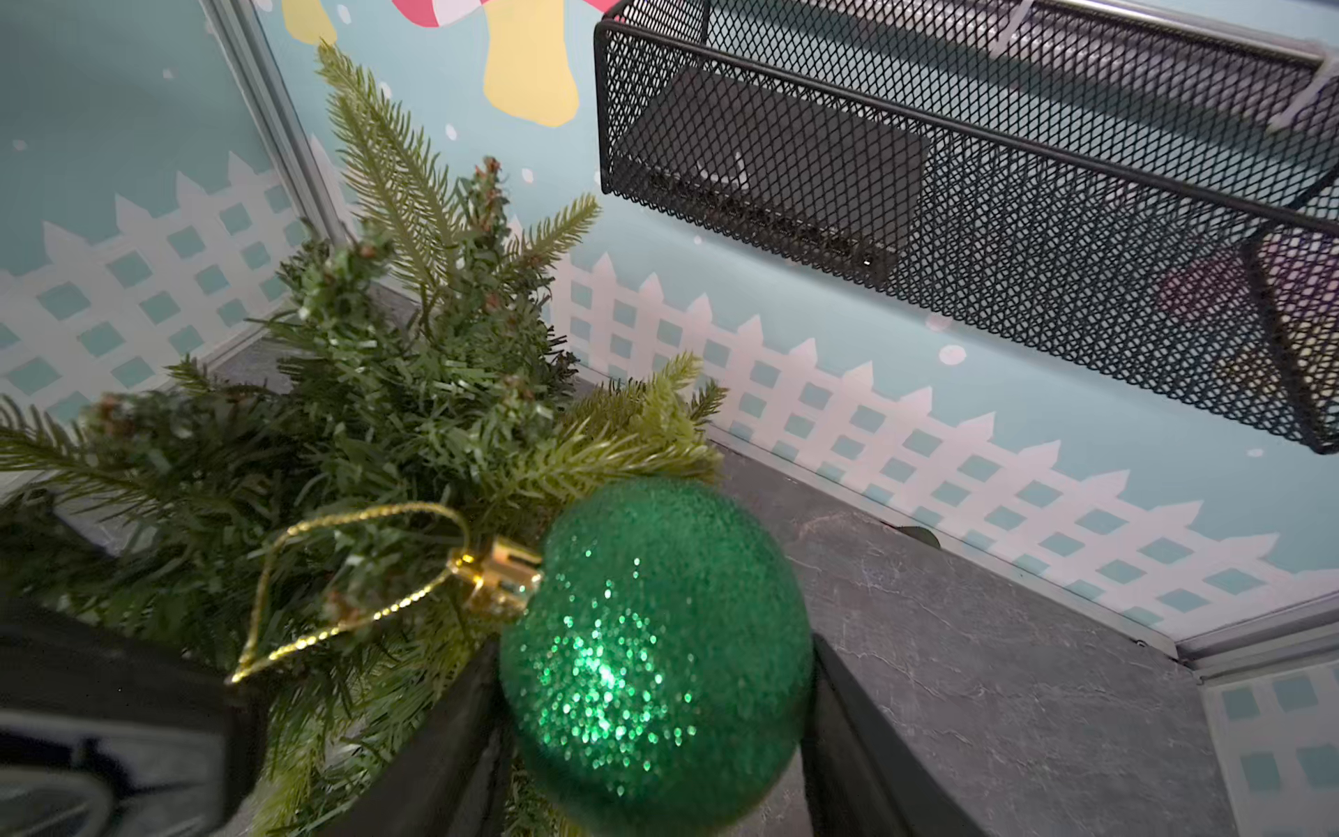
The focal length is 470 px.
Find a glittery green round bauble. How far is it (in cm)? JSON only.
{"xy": [657, 652], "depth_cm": 7.1}
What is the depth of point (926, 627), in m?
0.481
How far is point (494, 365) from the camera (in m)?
0.137
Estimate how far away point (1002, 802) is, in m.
0.399
